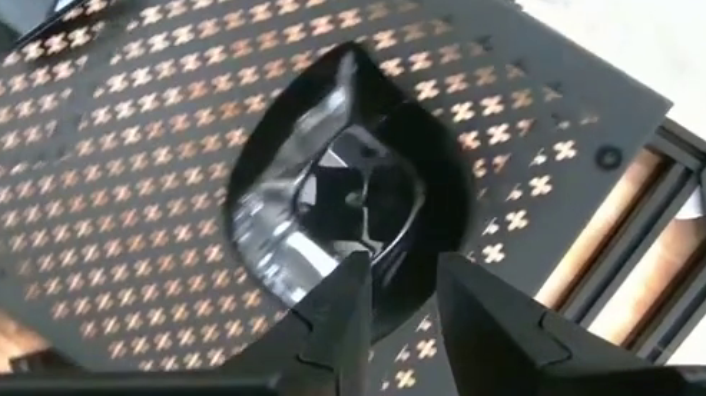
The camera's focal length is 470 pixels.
Prompt: What is the true 3D distance from the spot at (542, 170) to the spot at (454, 96)?
Response: About 4.4 cm

Prompt: between the spot at (454, 96) and the spot at (364, 256) which is further from camera
Response: The spot at (454, 96)

Prompt: Which of the two, the spot at (453, 23) or the spot at (703, 52), is further from the camera?
Response: The spot at (703, 52)

Prompt: how far is the spot at (364, 256) from the spot at (264, 182) in real life
Response: About 9.7 cm

